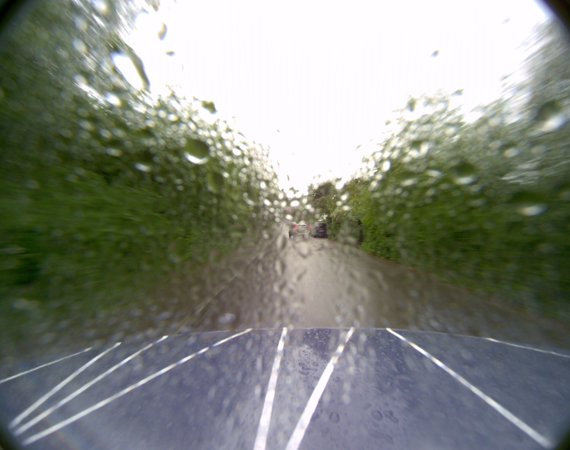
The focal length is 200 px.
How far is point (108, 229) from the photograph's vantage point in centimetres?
347

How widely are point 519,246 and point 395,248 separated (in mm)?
4050

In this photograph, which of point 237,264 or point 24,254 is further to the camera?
point 237,264

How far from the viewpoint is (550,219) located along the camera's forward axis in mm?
2861

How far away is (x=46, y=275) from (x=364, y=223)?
1123 cm

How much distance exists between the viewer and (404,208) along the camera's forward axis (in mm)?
7740

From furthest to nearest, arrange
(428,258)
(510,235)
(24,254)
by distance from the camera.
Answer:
(428,258) > (510,235) > (24,254)

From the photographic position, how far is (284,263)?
8.55 metres

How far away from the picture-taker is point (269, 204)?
21.5 metres

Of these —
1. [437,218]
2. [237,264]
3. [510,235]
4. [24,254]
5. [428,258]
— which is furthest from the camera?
[237,264]

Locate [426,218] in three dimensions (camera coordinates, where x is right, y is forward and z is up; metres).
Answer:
(3.84, 5.47, 0.24)

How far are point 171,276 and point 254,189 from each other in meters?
13.2

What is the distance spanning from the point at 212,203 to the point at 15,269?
585 centimetres

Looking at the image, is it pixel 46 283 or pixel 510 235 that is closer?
pixel 46 283

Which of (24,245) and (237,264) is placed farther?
(237,264)

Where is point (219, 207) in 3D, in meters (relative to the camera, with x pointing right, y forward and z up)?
(-2.62, 7.84, 0.77)

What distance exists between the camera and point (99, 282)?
11.8 ft

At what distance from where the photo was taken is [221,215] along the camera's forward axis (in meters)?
9.37

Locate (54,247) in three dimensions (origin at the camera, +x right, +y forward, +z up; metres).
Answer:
(-3.21, 2.78, -0.28)

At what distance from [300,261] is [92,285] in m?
6.82

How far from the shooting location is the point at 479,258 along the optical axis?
4.04 m

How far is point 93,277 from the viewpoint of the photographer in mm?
3204

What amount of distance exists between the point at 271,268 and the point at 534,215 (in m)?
6.86
